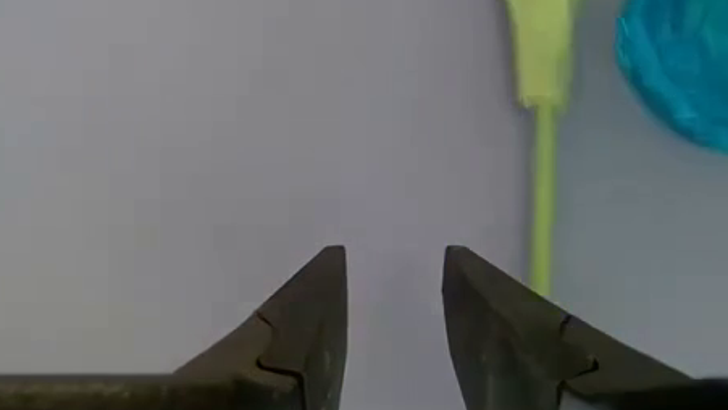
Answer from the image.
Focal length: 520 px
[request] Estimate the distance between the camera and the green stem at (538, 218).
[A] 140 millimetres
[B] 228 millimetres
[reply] [A] 140 millimetres
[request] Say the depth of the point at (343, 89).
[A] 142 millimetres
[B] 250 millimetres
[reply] [A] 142 millimetres
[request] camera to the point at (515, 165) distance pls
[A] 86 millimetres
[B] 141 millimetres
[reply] [B] 141 millimetres
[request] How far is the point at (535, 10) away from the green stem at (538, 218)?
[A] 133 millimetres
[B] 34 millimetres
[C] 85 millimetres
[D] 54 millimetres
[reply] [D] 54 millimetres
